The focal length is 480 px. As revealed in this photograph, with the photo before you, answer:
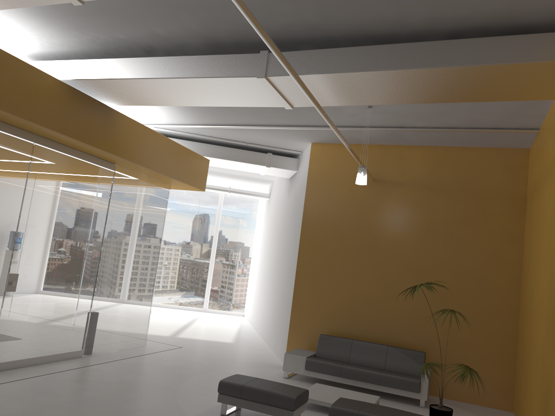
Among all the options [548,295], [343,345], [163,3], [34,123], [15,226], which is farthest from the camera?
[343,345]

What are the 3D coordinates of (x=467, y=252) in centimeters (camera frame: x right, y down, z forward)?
(338, 79, 856)

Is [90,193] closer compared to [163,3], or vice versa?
[163,3]

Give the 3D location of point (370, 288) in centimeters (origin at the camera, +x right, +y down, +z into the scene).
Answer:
(175, 153, 905)

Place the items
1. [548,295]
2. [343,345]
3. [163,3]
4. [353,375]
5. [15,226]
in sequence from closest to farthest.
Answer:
[163,3] → [548,295] → [15,226] → [353,375] → [343,345]

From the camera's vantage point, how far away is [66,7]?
18.1ft

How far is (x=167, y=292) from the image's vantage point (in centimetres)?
1695

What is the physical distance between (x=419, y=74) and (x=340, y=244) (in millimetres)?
4810

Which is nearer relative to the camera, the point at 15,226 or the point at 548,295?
the point at 548,295

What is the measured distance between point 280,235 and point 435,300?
455 cm

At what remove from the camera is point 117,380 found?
22.4ft

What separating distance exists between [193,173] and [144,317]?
304 cm

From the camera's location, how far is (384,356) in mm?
8360

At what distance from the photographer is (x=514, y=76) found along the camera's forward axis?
16.1ft

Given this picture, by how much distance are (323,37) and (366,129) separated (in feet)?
10.5

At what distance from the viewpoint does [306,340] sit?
366 inches

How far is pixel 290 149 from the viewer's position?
10.7 metres

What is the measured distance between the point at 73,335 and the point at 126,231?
198cm

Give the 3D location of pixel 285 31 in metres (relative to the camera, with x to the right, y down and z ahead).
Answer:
(0.09, -2.00, 5.44)

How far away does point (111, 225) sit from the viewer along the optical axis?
27.5ft

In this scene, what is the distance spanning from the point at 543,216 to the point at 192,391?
17.7 feet

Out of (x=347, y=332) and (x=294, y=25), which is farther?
(x=347, y=332)

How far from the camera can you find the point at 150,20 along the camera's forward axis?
558 centimetres
